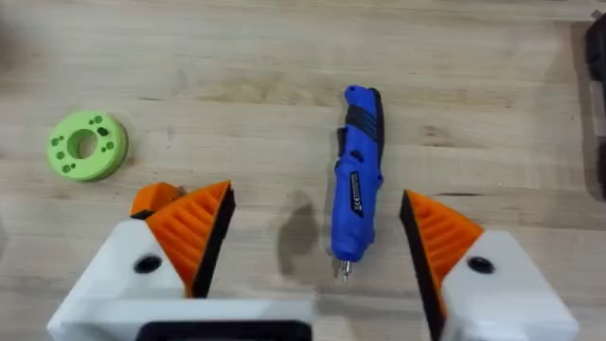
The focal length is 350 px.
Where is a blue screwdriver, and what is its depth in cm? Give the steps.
Location: (361, 135)
Edges: (353, 263), (363, 87)
Size in pixels = sqrt((363 - 353)^2 + (263 - 87)^2) = 176 px
True size: about 20.2 cm
Distance from the camera = focal length * true size / size in pixels = 350 * 20.2 / 176 = 40.2 cm
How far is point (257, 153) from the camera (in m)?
0.434
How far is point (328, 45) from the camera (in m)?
0.463
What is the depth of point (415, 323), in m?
0.387
